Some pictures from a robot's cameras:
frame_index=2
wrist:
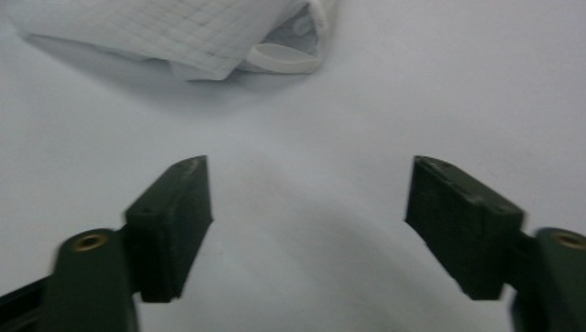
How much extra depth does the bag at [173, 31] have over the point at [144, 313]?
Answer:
Around 3 cm deeper.
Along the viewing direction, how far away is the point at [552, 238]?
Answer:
Its depth is about 7 cm.
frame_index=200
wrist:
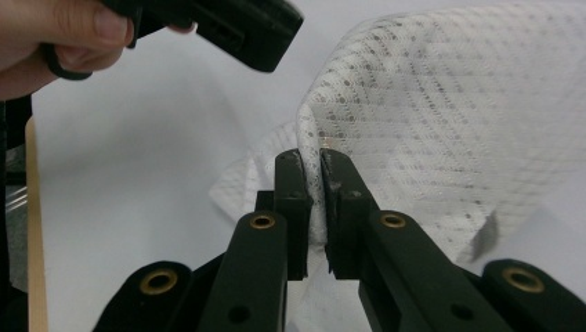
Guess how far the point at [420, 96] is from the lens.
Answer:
The point at [420, 96] sits about 13 cm away.
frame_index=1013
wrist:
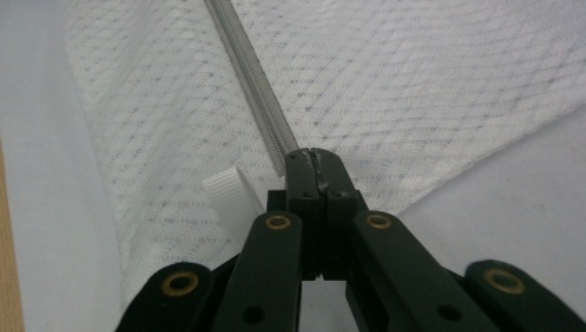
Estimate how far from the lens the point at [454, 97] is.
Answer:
12 cm from the camera.
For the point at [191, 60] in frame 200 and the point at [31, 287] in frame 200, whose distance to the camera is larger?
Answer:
The point at [191, 60] in frame 200, it's more distant.
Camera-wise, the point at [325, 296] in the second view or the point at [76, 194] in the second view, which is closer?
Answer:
I'd say the point at [325, 296] in the second view.
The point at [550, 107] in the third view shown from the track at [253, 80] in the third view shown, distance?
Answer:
About 12 cm apart.
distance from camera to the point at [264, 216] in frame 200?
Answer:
Looks like 7 cm.
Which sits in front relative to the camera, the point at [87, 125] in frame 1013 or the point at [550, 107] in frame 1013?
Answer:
The point at [550, 107] in frame 1013 is closer to the camera.
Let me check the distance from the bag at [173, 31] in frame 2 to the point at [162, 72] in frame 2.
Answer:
My estimate is 4 cm.
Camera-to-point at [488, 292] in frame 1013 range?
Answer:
Estimated at 5 cm.
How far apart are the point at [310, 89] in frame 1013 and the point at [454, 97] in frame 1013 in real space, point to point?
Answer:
Estimated: 6 cm.
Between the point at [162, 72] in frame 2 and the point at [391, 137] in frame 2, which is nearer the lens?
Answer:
The point at [391, 137] in frame 2 is closer to the camera.
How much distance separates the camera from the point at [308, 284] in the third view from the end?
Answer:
I'd estimate 12 cm.
